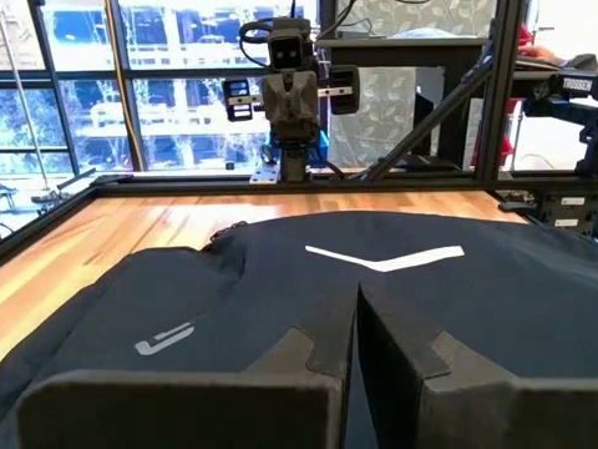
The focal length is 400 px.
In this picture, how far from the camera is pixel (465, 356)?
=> 0.062 m.
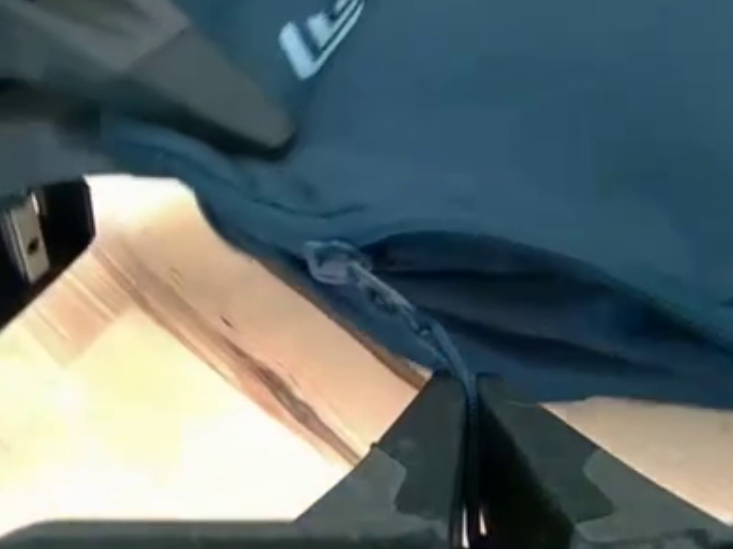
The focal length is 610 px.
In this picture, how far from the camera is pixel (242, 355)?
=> 0.211 m.
